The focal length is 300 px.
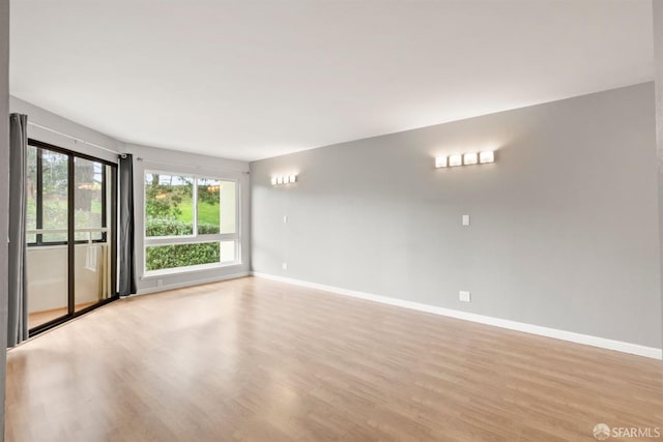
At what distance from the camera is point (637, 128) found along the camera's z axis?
2.95 metres

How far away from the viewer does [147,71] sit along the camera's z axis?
2.69 m

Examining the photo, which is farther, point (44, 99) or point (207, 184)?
point (207, 184)

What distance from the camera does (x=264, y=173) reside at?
22.0 ft

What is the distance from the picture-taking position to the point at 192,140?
199 inches

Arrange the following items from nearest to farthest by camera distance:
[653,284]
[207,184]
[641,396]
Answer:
[641,396]
[653,284]
[207,184]

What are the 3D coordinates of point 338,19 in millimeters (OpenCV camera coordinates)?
(45, -1349, 2018)

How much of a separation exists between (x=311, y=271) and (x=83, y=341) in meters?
3.42

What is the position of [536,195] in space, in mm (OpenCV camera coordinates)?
(2357, -298, 3480)

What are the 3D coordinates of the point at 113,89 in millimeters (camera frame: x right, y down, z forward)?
(-2193, -1323, 3039)

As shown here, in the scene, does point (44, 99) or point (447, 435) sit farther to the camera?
point (44, 99)

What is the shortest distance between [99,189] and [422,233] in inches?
197

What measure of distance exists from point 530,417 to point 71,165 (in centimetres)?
560

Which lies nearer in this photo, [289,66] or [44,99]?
[289,66]

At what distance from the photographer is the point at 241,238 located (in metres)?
6.85

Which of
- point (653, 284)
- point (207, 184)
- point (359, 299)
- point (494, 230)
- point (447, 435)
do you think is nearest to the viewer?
point (447, 435)

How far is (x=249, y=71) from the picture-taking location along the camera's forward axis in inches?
107

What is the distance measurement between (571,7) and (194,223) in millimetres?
6121

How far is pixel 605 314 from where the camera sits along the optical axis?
311 cm

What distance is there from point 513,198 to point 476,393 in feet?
7.70

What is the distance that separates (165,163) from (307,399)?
16.8 feet

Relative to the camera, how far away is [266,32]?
2.15 metres

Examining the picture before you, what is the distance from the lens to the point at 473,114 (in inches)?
151
